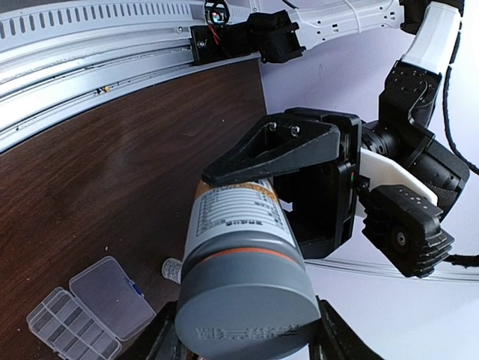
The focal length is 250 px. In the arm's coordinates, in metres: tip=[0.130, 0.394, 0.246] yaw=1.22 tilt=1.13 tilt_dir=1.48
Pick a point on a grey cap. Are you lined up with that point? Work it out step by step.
Grey cap: pixel (248, 305)
Spot straight below the gripper: (39, 219)
Error right in the image ≈ -0.018 m (measured in the arm's xy plane; from this camera angle, the point appears right of the landing spot)
Error up in the image ≈ 0.020 m (measured in the arm's xy plane; from this camera angle, the point appears below the landing spot)
Image right, in the arm's axes = (cos(yaw), sin(yaw)) = (cos(1.22), sin(1.22)) = (0.344, 0.939)
Image up, in the arm's axes = (-sin(yaw), cos(yaw)) = (-0.939, 0.344)
Move = error right × image right + error up × image up = -0.018 × (0.344, 0.939) + 0.020 × (-0.939, 0.344) = (-0.025, -0.010) m
Target = tip + move = (0.130, 0.394) + (-0.025, -0.010) = (0.105, 0.384) m
Length of the move = √((-0.025)² + (-0.010)²) = 0.027 m
Lined up (within 0.02 m)? 0.027 ≥ 0.02, so no
